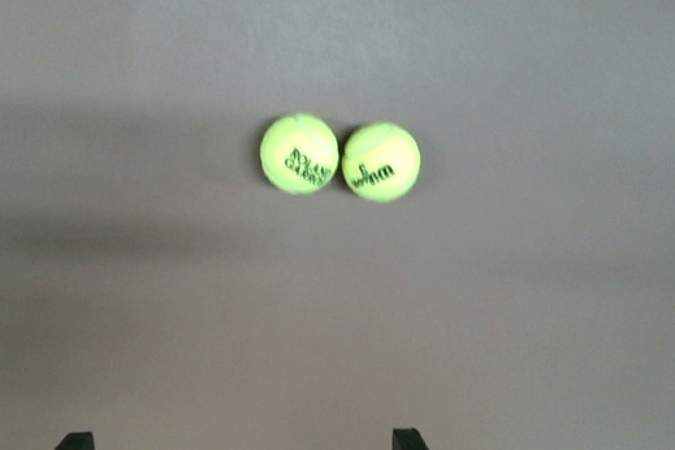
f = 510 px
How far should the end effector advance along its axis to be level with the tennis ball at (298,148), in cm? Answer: 25.8 cm
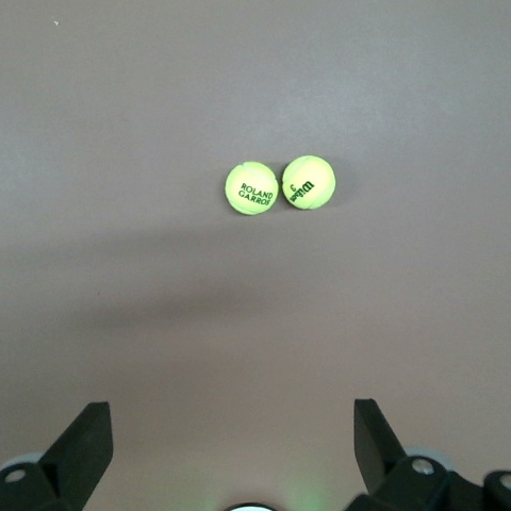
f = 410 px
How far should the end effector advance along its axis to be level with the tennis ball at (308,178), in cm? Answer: 35.2 cm
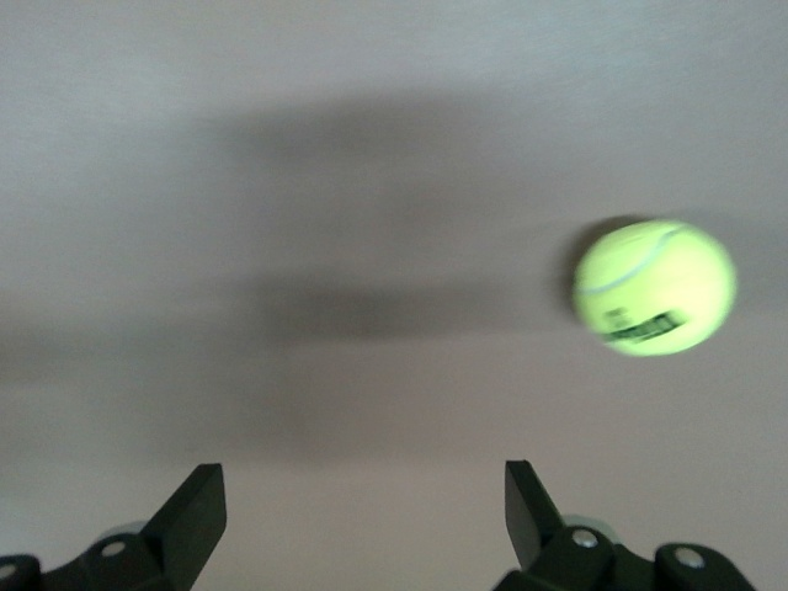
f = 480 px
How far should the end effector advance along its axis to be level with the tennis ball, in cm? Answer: 5.4 cm
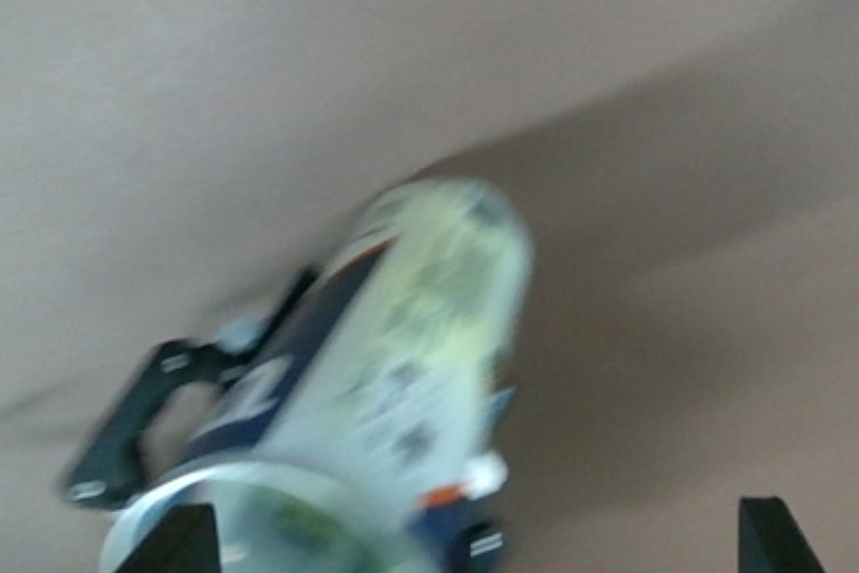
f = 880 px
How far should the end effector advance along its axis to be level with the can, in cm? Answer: 4.5 cm
